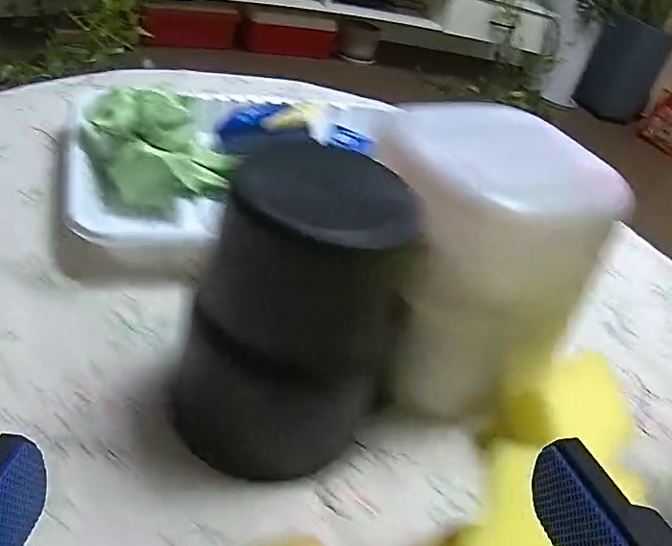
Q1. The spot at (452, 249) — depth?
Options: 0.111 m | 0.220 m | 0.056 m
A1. 0.220 m

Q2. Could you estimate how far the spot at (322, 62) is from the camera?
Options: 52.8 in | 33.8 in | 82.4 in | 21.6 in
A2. 82.4 in

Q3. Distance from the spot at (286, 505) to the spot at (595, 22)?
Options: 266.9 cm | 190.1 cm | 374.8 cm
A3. 266.9 cm

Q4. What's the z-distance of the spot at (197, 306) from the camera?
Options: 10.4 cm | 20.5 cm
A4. 20.5 cm

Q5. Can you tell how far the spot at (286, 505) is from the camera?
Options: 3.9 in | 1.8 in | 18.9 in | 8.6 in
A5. 8.6 in

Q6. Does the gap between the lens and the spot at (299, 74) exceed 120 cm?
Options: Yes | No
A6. Yes

